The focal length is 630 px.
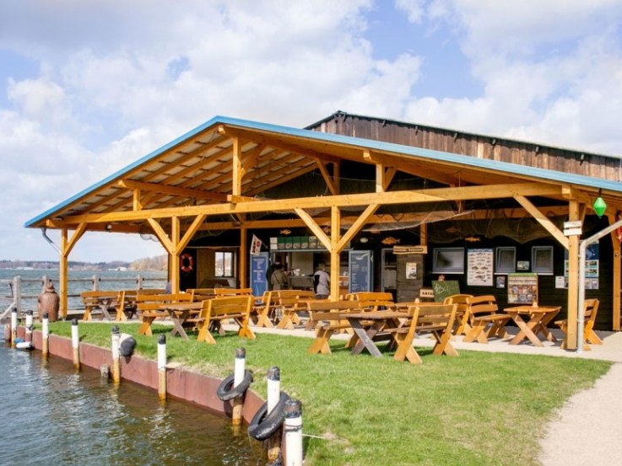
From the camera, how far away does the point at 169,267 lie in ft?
60.5

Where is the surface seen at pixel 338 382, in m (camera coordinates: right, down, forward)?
(0.30, 1.67, 7.06)

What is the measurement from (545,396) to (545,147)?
31.9 feet

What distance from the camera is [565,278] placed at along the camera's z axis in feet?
43.3

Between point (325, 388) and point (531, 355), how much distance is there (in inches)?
147

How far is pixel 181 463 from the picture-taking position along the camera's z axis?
257 inches

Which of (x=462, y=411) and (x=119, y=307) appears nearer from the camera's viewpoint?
(x=462, y=411)

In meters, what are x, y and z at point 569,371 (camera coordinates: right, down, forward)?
(3.22, 1.73, 7.88)

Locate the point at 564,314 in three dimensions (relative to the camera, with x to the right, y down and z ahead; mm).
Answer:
(5303, 1714, 13224)

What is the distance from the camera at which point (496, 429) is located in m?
5.36

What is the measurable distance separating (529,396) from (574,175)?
4085 mm

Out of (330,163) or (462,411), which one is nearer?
(462,411)

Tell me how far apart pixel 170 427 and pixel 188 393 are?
1046 millimetres

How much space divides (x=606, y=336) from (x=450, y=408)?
733 cm

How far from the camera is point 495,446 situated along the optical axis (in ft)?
16.3

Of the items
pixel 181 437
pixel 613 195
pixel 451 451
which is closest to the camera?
pixel 451 451

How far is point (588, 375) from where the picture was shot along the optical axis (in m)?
7.65

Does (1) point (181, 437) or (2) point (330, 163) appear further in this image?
(2) point (330, 163)

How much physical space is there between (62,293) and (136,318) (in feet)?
7.74

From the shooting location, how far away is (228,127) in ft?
42.8

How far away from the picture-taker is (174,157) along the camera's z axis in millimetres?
14444

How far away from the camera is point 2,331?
762 inches

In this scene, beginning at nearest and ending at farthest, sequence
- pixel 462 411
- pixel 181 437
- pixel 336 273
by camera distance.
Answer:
pixel 462 411
pixel 181 437
pixel 336 273
